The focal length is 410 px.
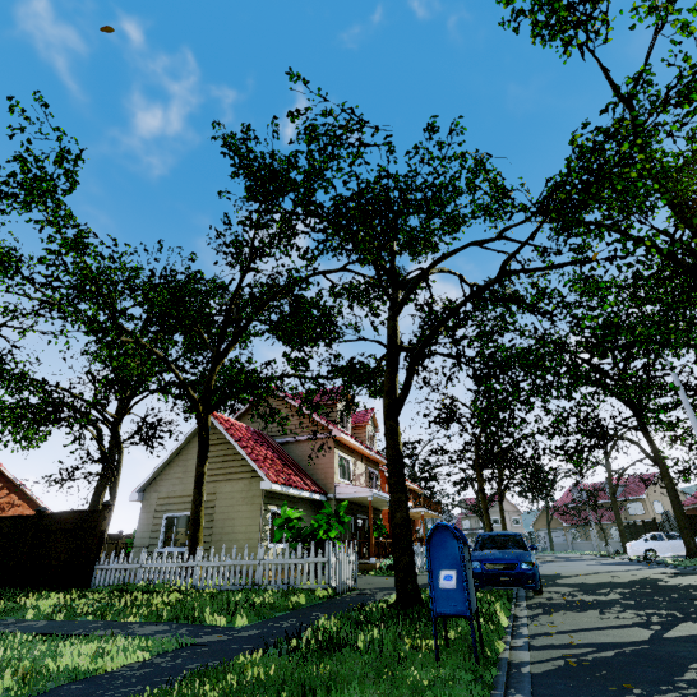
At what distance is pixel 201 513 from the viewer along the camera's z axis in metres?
13.9

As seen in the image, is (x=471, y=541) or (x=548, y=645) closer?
(x=548, y=645)

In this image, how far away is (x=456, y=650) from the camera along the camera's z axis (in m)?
4.59

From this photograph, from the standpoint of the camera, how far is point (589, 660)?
14.3ft

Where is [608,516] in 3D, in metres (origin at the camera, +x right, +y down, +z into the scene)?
(37.66, 24.19, 59.44)

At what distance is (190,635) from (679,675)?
598 centimetres

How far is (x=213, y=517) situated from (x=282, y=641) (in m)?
12.5

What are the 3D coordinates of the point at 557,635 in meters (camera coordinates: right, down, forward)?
(2.84, 3.88, 5.66)

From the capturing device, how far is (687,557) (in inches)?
812

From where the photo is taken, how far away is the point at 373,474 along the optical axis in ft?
89.3

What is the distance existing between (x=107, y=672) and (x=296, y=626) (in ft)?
9.56

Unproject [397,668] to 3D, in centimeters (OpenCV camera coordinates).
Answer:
(45, 292, 386)

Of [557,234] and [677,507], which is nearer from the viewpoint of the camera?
[557,234]

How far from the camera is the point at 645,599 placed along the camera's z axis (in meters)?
8.67

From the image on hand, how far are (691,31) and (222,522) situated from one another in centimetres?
2094

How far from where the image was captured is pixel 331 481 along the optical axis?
2072 cm

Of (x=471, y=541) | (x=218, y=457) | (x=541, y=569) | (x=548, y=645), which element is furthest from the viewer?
(x=471, y=541)

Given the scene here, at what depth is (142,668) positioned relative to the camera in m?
4.67

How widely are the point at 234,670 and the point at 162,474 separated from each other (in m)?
16.2

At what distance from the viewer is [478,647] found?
4.55 meters

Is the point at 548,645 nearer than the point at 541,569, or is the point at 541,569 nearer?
the point at 548,645

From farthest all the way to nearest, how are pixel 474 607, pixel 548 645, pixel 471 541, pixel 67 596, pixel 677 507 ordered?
pixel 471 541
pixel 677 507
pixel 67 596
pixel 548 645
pixel 474 607

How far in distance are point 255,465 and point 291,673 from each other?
1302cm
